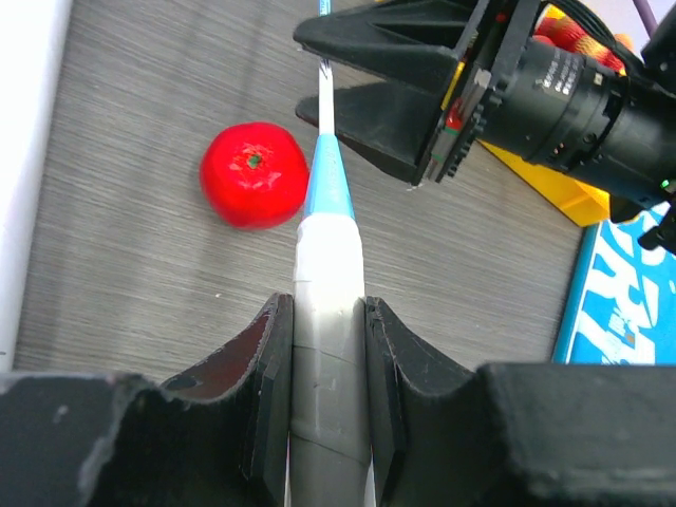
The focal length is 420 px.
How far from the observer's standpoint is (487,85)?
7.17 inches

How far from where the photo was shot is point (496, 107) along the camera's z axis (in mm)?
201

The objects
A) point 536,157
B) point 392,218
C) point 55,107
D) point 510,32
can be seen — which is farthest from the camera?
point 392,218

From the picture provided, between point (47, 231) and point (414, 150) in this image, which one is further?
point (47, 231)

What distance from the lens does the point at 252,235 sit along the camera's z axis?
0.321m

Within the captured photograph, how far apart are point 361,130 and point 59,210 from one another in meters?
0.202

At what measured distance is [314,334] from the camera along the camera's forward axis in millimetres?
129

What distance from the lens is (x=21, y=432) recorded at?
0.115 feet

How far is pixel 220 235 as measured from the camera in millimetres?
310

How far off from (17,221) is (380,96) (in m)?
0.215

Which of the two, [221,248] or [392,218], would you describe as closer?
[221,248]

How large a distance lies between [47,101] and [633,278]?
597 millimetres

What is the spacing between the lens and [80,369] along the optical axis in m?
0.247

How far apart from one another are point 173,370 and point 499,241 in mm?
336

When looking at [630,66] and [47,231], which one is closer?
[630,66]

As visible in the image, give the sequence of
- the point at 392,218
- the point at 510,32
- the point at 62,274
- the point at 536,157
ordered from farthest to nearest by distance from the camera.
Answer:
1. the point at 392,218
2. the point at 62,274
3. the point at 536,157
4. the point at 510,32

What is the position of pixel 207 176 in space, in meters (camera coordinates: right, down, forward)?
(-0.086, -0.052, 0.270)

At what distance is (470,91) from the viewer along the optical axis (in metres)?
0.185

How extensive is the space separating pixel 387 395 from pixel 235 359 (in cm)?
3.4

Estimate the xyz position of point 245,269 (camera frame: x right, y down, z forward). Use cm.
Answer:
(-7.0, 1.0, 31.0)

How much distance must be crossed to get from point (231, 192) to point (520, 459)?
0.252m

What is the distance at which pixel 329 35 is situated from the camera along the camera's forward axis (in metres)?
0.194

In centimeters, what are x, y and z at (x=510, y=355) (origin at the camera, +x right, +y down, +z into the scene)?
(16.4, 9.5, 39.5)
